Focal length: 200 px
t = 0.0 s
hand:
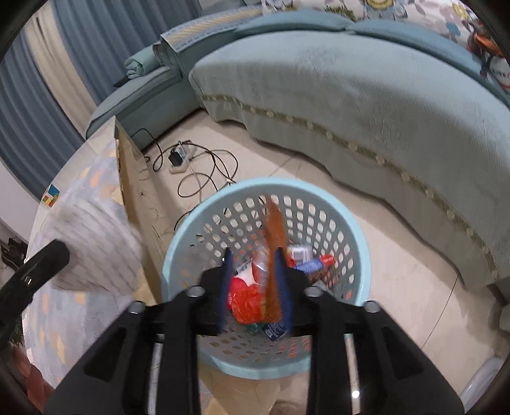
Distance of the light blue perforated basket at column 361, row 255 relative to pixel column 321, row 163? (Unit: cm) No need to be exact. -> It's about 50 centimeters.
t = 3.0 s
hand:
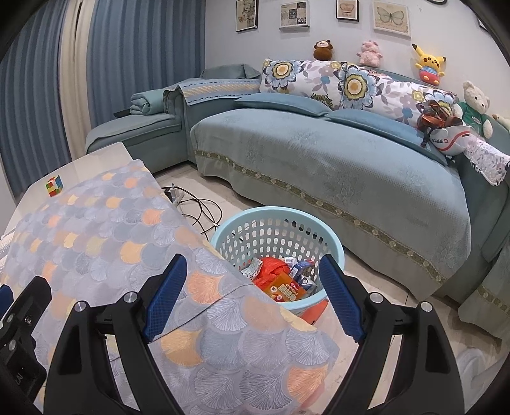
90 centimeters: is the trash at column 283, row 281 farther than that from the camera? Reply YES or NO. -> NO
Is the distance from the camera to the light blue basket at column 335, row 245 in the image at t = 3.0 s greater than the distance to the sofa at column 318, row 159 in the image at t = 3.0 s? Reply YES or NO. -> NO
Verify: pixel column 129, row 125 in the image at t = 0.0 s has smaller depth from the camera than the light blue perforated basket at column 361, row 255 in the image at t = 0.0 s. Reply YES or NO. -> NO
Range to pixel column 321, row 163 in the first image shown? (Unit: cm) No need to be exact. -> Around 64 centimeters.
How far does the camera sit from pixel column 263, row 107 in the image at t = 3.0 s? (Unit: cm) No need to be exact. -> Estimated at 114 centimeters.
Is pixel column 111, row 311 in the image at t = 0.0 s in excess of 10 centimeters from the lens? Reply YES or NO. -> YES
